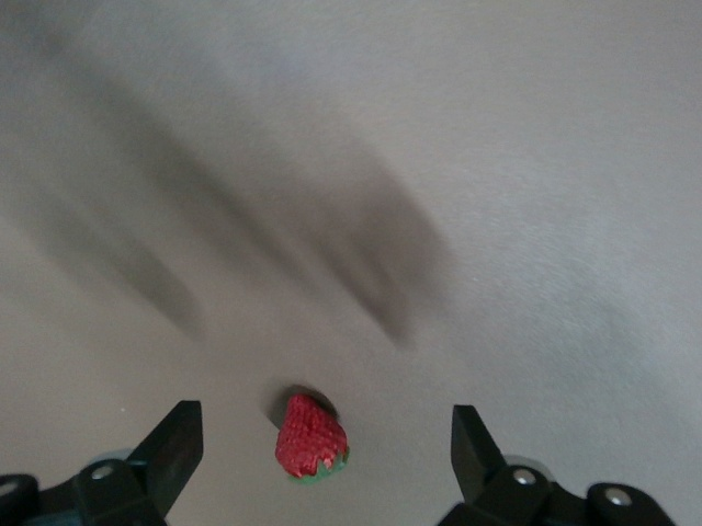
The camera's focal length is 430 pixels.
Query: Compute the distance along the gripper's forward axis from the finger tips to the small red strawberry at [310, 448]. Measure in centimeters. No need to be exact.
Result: 2 centimeters.
